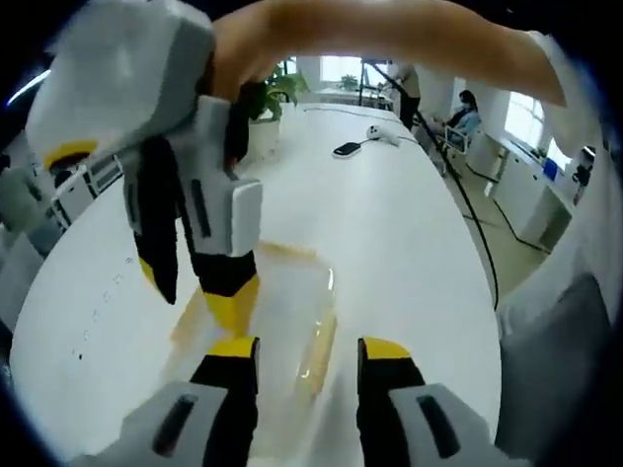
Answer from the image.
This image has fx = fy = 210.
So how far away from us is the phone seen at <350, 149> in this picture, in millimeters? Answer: Approximately 544 millimeters
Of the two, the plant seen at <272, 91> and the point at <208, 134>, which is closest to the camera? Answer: The point at <208, 134>
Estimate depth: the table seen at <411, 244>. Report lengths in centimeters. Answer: Approximately 29.3 centimeters
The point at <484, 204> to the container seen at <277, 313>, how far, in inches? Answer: Approximately 107.3 inches
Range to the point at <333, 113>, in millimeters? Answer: Approximately 1046 millimeters
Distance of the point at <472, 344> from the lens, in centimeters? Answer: Approximately 16.8 centimeters
